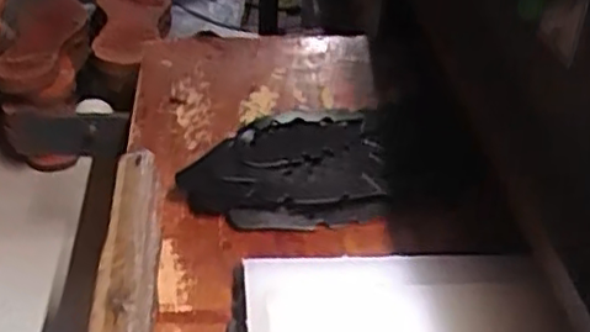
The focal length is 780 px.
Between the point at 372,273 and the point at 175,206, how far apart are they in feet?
0.660

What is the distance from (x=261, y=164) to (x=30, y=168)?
0.492m

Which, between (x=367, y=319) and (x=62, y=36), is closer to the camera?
(x=367, y=319)

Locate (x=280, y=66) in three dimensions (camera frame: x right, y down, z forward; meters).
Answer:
(-0.018, -0.123, 0.962)

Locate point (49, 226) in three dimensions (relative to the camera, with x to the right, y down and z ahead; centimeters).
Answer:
(-31.3, 7.7, 98.0)

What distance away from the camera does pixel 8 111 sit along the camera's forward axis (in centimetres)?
99.3

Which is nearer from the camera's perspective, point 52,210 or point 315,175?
point 315,175

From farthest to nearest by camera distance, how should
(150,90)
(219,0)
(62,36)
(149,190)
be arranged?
1. (219,0)
2. (62,36)
3. (150,90)
4. (149,190)

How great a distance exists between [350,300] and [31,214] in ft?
1.864

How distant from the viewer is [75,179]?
1.032 metres

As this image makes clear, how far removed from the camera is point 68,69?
3.520ft

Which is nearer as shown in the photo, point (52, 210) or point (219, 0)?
point (52, 210)

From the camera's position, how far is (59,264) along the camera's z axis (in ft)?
3.082

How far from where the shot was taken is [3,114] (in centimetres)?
101.7

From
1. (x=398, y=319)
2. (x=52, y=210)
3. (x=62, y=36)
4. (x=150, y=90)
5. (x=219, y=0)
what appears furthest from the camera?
(x=219, y=0)

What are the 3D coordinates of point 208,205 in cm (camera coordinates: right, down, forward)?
(-7.8, 3.6, 70.3)

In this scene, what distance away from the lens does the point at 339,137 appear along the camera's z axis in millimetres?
739

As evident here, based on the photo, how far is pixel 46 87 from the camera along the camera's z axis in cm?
104.8

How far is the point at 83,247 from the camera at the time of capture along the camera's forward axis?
3.061 ft

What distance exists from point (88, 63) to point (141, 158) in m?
0.421

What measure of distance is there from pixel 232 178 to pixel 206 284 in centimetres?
12.9

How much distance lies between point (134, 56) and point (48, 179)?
0.691 ft

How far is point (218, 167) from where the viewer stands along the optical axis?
2.394 feet
